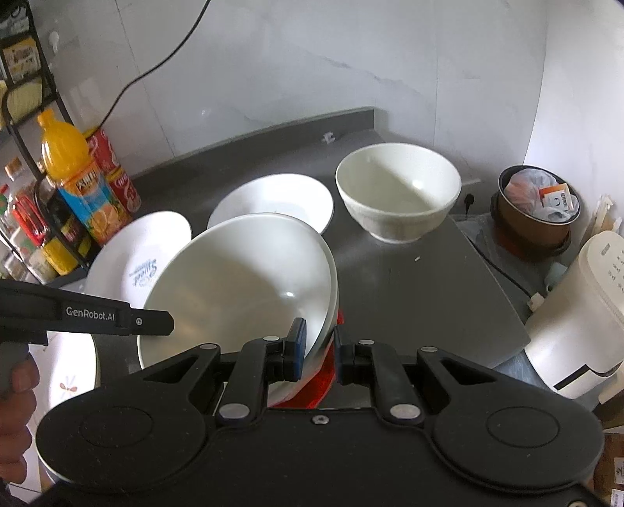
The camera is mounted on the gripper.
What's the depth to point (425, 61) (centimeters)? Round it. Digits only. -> 49
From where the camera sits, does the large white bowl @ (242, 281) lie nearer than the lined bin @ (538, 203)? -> Yes.
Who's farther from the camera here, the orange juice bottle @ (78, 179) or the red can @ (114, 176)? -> red can
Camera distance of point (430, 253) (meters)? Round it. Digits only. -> 0.35
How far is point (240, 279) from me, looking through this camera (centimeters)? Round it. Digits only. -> 22
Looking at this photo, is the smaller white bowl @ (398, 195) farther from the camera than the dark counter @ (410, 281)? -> Yes.
